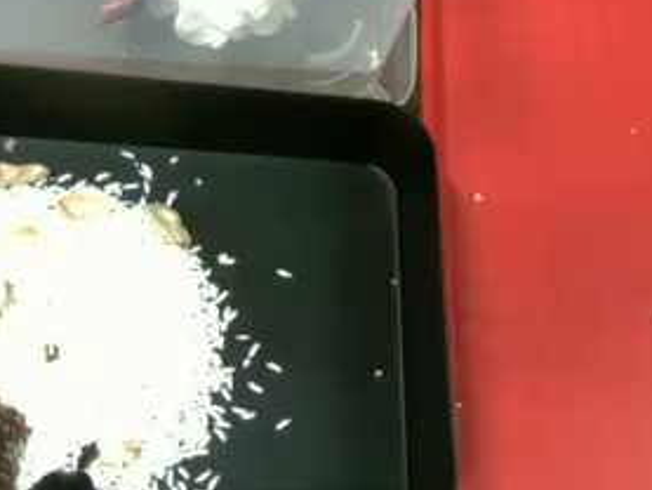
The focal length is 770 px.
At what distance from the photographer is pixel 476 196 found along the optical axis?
37.1 centimetres

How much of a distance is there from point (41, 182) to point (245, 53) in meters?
0.10

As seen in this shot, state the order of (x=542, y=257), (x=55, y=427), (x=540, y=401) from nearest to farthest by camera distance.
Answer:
(x=55, y=427) → (x=540, y=401) → (x=542, y=257)

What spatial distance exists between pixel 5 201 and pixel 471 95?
0.22 m

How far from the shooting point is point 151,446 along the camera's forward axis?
1.020 feet

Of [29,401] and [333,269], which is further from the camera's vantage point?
[333,269]

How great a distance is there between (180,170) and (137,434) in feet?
0.38

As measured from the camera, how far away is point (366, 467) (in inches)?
12.45

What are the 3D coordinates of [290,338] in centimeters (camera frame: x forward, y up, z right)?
(33.4, -3.9, -1.3)

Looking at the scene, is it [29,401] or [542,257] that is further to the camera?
[542,257]

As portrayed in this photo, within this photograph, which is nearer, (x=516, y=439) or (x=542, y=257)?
(x=516, y=439)

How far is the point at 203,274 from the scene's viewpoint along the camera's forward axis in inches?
13.40

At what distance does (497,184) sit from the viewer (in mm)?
375

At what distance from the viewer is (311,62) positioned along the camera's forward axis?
0.38 metres

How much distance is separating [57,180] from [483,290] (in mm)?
191

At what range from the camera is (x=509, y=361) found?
34.0cm

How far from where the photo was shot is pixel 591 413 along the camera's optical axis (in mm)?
334

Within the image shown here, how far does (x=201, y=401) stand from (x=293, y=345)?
4.3 cm

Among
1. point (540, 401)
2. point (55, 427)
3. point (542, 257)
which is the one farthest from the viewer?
point (542, 257)

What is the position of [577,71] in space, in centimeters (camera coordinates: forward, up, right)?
(40.9, 9.7, 14.0)

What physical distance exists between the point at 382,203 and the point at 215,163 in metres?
0.08

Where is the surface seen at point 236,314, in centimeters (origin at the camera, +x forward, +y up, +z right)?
(33.5, -2.9, -3.6)

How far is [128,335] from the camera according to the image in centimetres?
32.5
